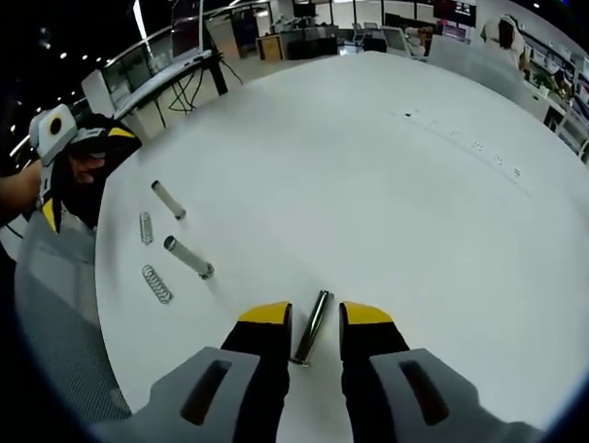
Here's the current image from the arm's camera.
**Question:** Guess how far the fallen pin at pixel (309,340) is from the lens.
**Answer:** The z-distance from the camera to the fallen pin at pixel (309,340) is 12.6 cm.

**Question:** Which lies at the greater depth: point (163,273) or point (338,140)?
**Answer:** Of point (163,273) and point (338,140), the one with the larger depth is point (338,140).

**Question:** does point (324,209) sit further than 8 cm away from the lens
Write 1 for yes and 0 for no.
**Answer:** 1

